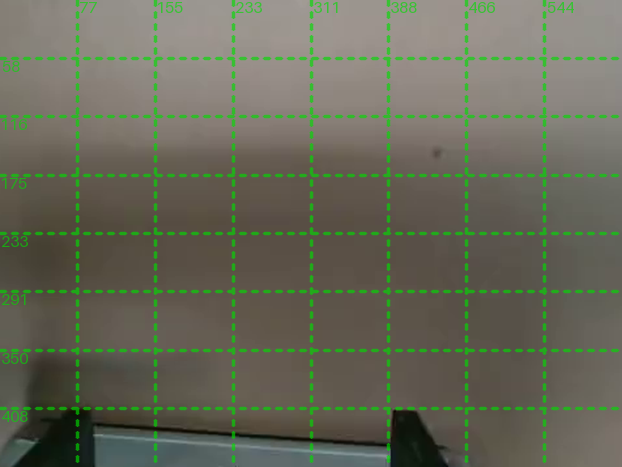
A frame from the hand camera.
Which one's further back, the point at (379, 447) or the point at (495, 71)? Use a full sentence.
Of the pair the point at (379, 447) and the point at (495, 71), the one farther out is the point at (379, 447).
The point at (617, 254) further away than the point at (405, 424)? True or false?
true
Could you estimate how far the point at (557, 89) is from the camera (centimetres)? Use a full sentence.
The point at (557, 89) lies at roughly 22.3 centimeters from the camera.
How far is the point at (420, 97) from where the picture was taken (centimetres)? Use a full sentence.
The z-distance from the camera to the point at (420, 97) is 22.3 centimeters.
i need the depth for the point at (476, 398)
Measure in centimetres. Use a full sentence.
The range from the camera to the point at (476, 398) is 26.8 centimeters.
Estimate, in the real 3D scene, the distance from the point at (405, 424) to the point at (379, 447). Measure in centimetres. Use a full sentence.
Measured point to point, the point at (405, 424) and the point at (379, 447) are 15.7 centimeters apart.
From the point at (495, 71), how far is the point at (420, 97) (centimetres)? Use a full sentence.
Going straight from the point at (495, 71) to the point at (420, 97) covers 3.2 centimeters.
